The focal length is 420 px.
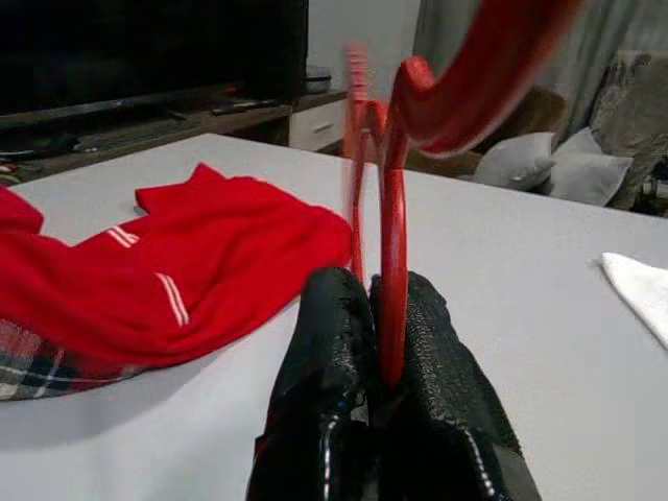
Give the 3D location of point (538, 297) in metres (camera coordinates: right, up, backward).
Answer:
(0.178, -0.046, -0.373)

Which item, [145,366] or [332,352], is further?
[145,366]

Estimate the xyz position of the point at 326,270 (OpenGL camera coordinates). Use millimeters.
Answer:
(-2, -5, -85)

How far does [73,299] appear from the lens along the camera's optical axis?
0.228 metres

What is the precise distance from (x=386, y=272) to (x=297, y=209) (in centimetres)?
37.0

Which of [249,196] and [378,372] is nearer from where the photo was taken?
[378,372]

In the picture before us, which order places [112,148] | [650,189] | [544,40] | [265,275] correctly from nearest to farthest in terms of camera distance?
1. [544,40]
2. [265,275]
3. [112,148]
4. [650,189]

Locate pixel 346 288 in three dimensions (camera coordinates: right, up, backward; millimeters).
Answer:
(2, -8, -77)

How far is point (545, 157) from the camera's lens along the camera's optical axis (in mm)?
1169

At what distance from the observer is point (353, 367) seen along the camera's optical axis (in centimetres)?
6.1

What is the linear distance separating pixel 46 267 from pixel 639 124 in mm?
1336

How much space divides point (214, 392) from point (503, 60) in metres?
0.252

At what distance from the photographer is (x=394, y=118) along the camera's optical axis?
0.074m

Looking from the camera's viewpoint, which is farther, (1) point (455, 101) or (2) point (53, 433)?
(2) point (53, 433)

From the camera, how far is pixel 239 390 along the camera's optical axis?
0.264m

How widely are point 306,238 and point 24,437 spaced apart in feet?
0.818

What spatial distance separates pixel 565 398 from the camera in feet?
0.893

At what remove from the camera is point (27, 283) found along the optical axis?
216mm

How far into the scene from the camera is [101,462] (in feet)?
0.721

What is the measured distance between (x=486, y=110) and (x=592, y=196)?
1.229m

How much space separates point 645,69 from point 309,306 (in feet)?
4.834

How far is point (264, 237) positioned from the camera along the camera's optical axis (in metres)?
0.389

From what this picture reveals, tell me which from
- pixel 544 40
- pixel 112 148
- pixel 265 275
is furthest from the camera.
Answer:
pixel 112 148
